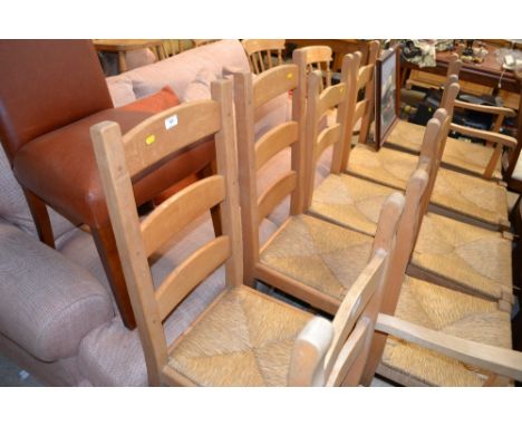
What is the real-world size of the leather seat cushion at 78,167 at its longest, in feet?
Roughly 1.8 ft
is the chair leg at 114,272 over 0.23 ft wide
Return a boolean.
False
